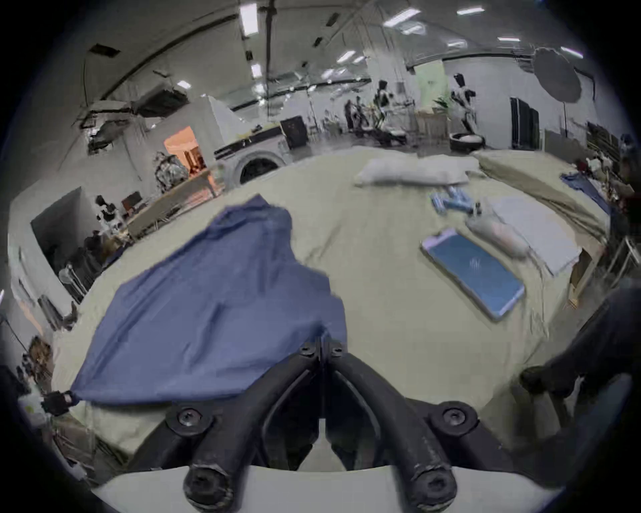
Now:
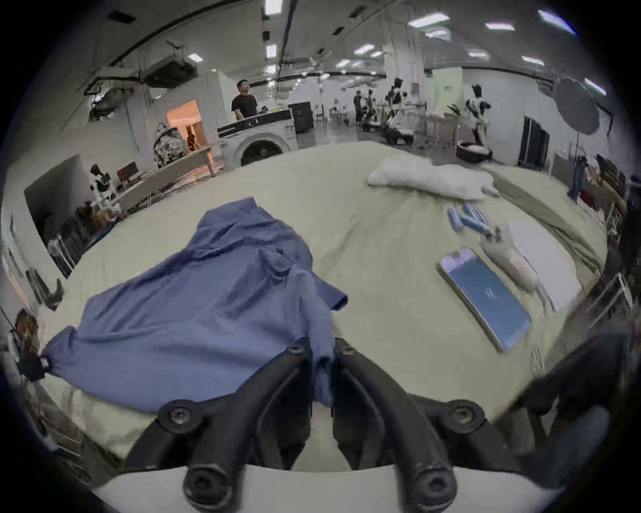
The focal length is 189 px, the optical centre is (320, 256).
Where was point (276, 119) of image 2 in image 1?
[269, 136]
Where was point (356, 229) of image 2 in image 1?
[343, 226]
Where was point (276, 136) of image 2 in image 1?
[271, 153]
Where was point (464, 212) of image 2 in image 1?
[447, 196]
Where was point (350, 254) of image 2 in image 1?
[337, 248]
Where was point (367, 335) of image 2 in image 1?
[353, 315]
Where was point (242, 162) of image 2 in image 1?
[242, 181]
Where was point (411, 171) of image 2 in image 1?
[394, 167]
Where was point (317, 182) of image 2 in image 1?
[309, 190]
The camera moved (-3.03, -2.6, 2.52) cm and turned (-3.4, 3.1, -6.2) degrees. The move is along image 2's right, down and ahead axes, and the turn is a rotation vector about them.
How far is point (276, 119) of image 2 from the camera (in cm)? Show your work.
In image 1: (269, 136)
Lens distortion: too large to triangulate
Estimated depth ≈ 111.0 cm
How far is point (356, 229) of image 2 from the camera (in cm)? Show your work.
In image 1: (343, 226)
Lens distortion: small
With the camera's turn undone = (343, 226) rotated by (3.4, -3.1, 6.2) degrees = (337, 217)
Shift in x = 337 − 356 = -19 px
Pixels from centre = 337 − 320 = 17 px
Depth = (focal length × move right − pixels from centre × move ahead) / shift = (189 × (-3.03) − 17 × 2.52) / (-19) = (-572.67 − 42.84) / (-19) = -615.51 / (-19) = 32.4 cm
